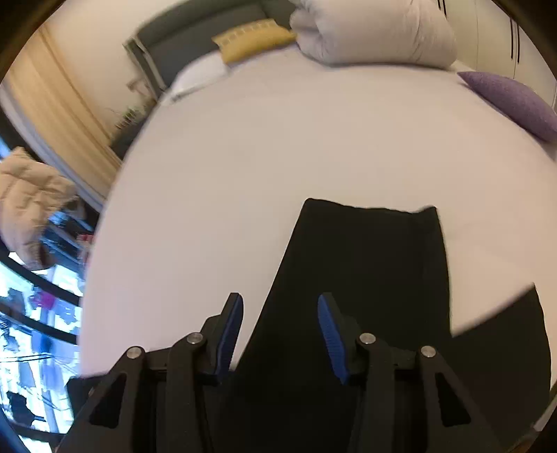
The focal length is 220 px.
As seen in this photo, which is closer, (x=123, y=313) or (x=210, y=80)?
(x=123, y=313)

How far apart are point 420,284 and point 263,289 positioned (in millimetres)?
171

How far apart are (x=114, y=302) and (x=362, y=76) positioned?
2.882ft

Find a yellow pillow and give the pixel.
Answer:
(253, 39)

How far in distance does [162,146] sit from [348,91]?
58.7cm

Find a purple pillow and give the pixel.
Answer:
[513, 101]

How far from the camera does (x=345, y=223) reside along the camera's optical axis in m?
0.24

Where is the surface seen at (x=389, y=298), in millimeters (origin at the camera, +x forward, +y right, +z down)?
(167, 101, 63)

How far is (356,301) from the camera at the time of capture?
0.18 meters

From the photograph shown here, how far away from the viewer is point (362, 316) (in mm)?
169

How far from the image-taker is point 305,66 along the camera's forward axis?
0.68m

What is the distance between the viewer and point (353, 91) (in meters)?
0.47

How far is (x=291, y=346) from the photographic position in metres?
0.17

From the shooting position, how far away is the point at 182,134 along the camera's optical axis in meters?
0.59

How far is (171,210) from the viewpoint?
38.5cm

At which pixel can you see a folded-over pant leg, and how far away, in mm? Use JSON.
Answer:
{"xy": [362, 258], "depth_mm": 205}

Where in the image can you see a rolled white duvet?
[373, 30]

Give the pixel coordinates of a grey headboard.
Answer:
[195,37]

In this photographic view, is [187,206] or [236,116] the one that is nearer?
[187,206]

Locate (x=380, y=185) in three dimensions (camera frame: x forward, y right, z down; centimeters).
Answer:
(27.9, 14.5, -6.0)

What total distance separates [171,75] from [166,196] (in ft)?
4.67

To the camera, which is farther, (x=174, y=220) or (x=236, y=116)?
(x=236, y=116)
